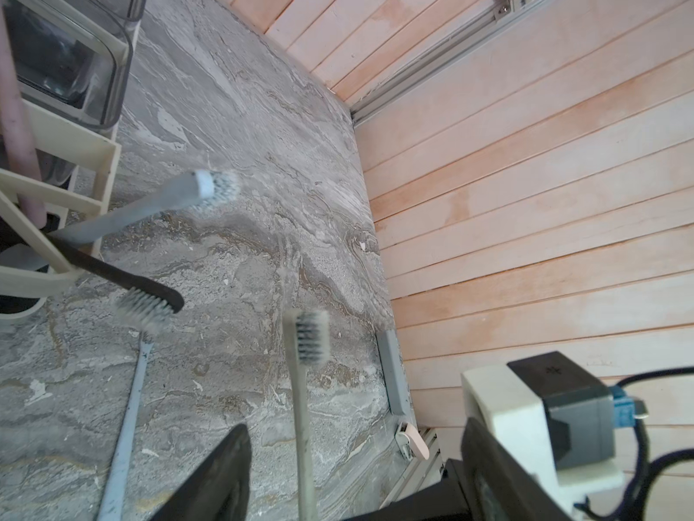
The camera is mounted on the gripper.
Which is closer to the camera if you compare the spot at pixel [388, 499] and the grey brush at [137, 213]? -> the grey brush at [137, 213]
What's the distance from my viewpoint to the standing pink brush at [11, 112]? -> 5.1 inches
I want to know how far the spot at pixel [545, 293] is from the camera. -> 21.0 inches
